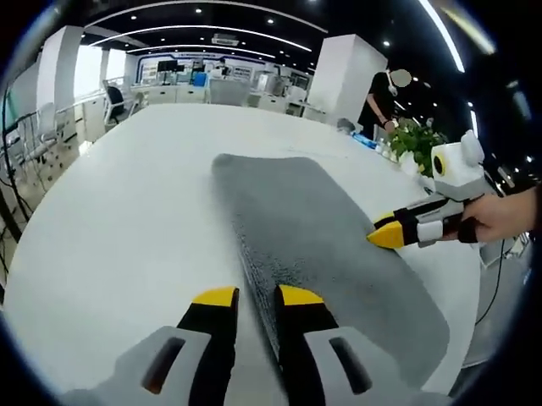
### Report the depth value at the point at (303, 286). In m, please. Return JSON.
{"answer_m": 0.12}

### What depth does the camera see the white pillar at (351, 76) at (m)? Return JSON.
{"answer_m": 2.38}

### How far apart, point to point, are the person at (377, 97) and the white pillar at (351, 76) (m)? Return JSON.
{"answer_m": 1.75}

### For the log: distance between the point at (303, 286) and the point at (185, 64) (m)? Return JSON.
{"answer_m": 6.22}

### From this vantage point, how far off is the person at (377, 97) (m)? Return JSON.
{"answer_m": 1.31}

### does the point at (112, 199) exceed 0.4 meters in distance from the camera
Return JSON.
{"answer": false}

